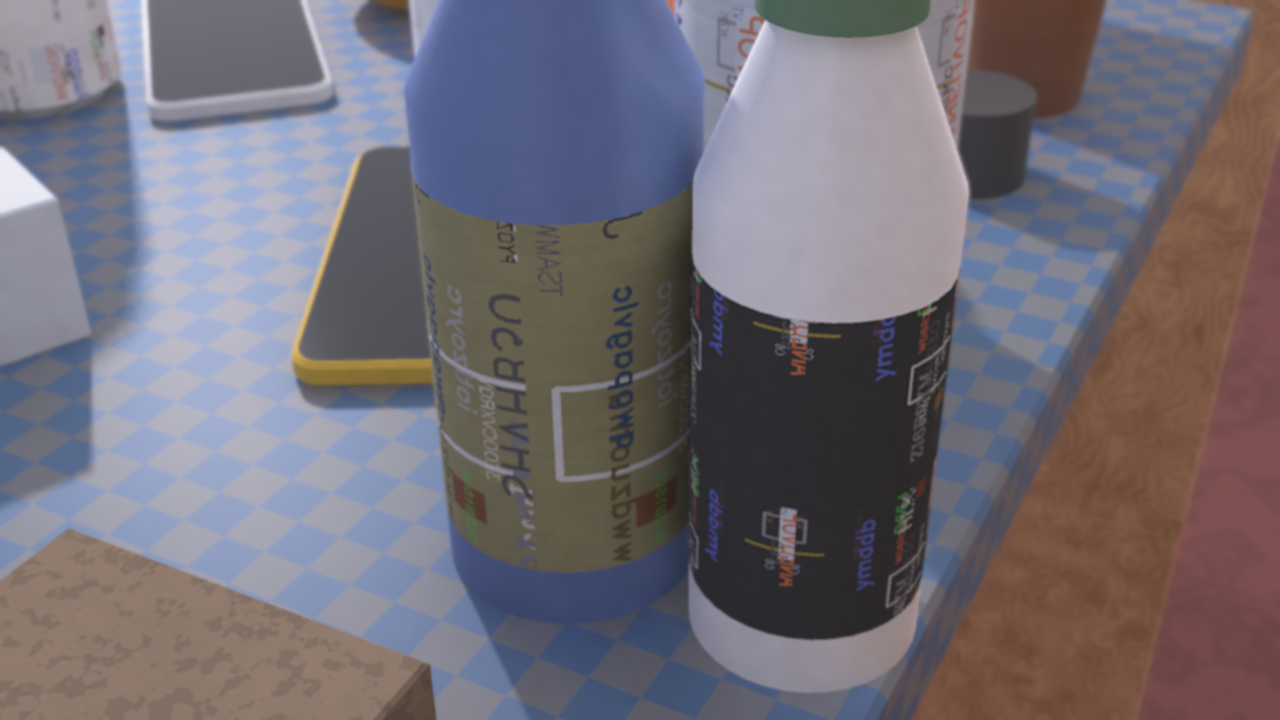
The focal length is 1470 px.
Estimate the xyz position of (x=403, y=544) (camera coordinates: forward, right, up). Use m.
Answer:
(0.349, -0.056, -0.044)

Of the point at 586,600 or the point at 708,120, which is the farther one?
the point at 708,120

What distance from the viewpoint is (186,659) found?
25.0cm

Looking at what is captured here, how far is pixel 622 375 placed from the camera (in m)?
0.293

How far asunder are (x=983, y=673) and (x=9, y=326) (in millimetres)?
915

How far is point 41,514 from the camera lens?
1.181 feet

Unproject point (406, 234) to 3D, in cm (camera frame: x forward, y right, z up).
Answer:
(46.3, -7.4, 4.0)

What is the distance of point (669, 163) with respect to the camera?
0.906 feet

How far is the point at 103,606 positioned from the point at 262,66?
1.196 feet

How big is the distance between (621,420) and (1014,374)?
15.3 cm

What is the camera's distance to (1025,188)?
50.5 centimetres

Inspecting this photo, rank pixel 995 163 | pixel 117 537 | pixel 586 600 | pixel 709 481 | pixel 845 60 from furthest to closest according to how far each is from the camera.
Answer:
pixel 995 163 > pixel 117 537 > pixel 586 600 > pixel 709 481 > pixel 845 60

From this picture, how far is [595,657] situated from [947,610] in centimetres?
8.6

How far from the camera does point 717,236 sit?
0.262 m

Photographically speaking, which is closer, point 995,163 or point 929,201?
point 929,201

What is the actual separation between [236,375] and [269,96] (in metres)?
0.187

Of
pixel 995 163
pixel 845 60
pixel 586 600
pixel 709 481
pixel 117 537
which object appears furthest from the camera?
pixel 995 163

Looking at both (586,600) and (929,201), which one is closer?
(929,201)

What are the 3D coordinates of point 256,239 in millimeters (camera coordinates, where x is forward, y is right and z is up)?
(479, -125, 39)

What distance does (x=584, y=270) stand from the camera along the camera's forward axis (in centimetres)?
27.8

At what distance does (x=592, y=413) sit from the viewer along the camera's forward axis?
29.6cm

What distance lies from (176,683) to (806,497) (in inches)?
4.63

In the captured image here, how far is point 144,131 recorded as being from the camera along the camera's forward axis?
1.813 feet
